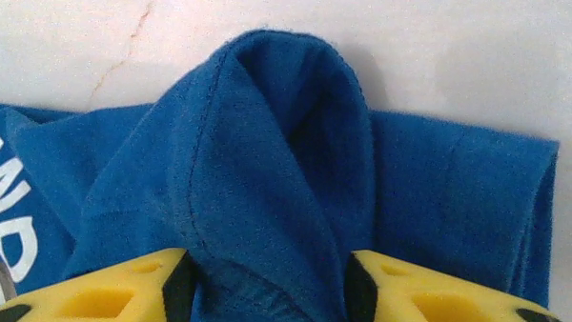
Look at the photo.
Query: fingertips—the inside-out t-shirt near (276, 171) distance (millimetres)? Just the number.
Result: 27
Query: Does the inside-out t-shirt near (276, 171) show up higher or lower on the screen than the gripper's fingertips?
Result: higher
